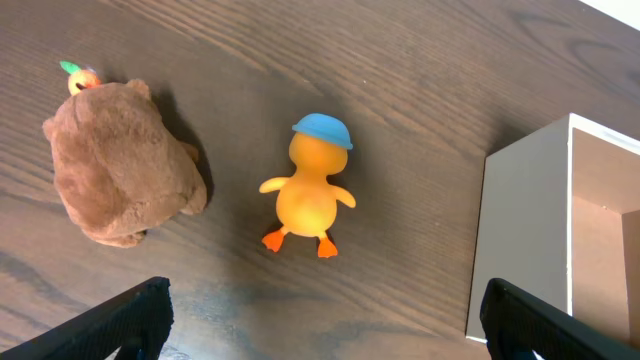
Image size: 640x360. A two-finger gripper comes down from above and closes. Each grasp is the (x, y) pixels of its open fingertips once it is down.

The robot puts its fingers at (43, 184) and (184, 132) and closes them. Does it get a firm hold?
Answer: Yes

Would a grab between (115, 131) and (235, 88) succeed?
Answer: No

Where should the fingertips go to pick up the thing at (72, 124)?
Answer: [[44, 180], [185, 133]]

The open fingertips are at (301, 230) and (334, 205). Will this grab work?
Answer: No

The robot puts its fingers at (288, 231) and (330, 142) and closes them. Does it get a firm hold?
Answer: No

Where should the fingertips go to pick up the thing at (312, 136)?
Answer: [[264, 207], [353, 163]]

